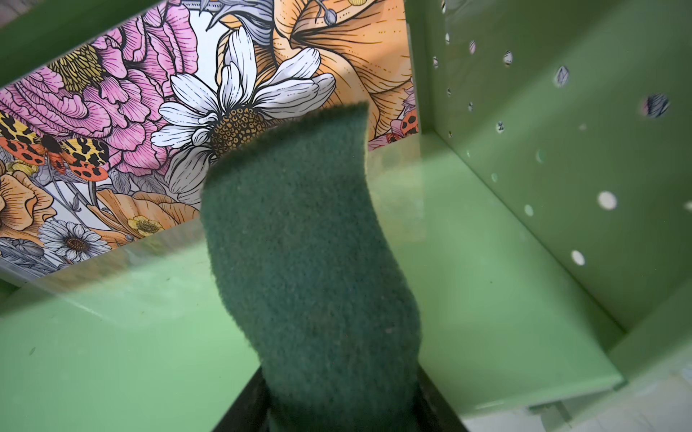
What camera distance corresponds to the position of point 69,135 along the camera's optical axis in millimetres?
371

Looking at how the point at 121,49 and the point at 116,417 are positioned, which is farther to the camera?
the point at 121,49

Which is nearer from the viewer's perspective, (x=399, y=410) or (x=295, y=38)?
(x=399, y=410)

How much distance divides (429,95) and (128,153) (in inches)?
18.14

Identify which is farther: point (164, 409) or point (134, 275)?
point (134, 275)

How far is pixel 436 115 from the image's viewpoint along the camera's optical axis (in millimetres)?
203

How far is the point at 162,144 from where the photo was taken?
389 mm

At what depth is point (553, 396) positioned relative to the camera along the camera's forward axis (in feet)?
0.287

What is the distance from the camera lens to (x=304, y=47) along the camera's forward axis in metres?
0.319

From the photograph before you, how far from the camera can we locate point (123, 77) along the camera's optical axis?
0.328 m

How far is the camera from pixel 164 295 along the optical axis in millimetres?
189

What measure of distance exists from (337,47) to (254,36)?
10.7cm

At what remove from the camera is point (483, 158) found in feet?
0.494

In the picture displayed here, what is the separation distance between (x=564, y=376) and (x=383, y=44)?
1.206 ft

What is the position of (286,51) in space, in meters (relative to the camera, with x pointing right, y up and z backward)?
(-0.070, 0.219, -0.321)

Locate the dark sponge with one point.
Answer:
[311, 262]

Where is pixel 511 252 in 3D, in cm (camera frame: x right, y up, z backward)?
(8.7, -1.2, -12.2)

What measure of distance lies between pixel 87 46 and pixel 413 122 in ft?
1.476
